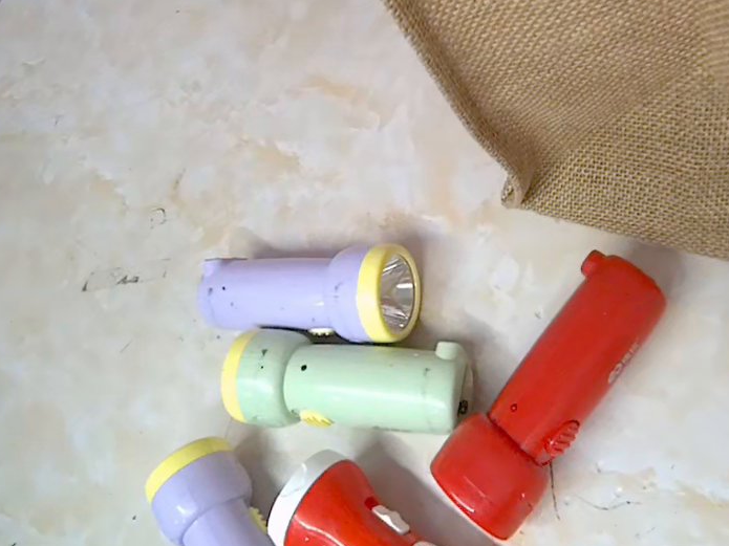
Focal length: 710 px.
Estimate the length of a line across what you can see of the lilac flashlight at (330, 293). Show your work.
Actual size ≈ 12.2 cm
Endpoints: (198, 293), (420, 293)
Size in pixels = 420 − 198 = 222 px
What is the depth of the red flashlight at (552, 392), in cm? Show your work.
Actual size ≈ 12.0 cm
Endpoints: (463, 510), (644, 273)
Size in pixels = √((644 − 463)² + (510 − 273)²) = 298 px
Depth = focal length × actual size ÷ size in pixels = 710 × 12.0 ÷ 298 = 28.6 cm
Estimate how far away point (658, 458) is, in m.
0.309
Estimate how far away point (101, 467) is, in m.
0.418
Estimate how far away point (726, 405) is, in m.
0.305
